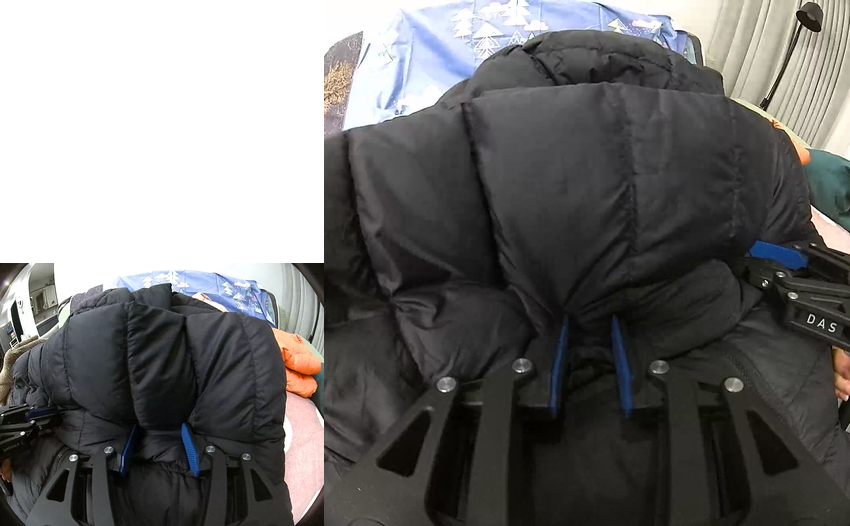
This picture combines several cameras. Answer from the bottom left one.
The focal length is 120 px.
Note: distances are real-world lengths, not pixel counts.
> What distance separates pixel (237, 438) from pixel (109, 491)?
10.3 centimetres
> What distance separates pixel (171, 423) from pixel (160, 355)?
5.9 centimetres
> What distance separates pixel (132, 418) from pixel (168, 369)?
5.1 centimetres
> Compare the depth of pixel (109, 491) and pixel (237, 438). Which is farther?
Pixel (237, 438)
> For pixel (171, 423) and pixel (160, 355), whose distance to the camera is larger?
Pixel (171, 423)
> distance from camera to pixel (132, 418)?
10.4 centimetres
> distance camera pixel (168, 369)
8.7 centimetres
